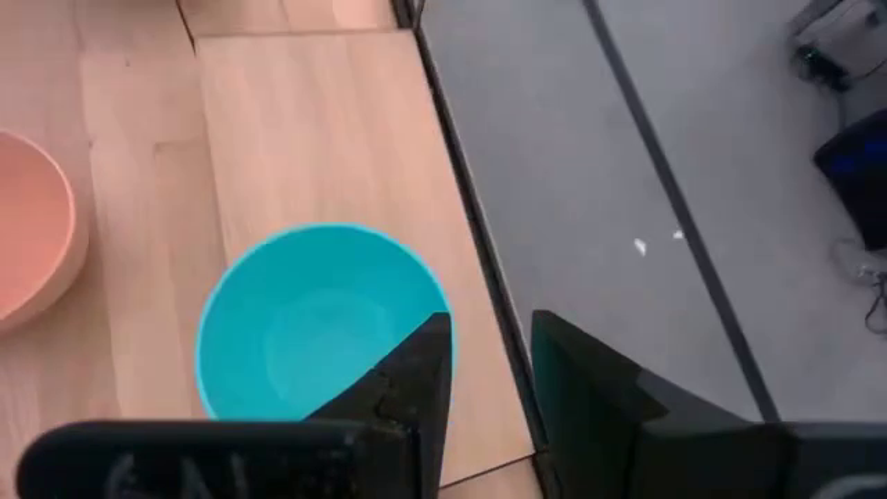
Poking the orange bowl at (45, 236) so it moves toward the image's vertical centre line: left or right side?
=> left
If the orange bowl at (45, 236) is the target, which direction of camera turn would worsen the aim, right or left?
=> right
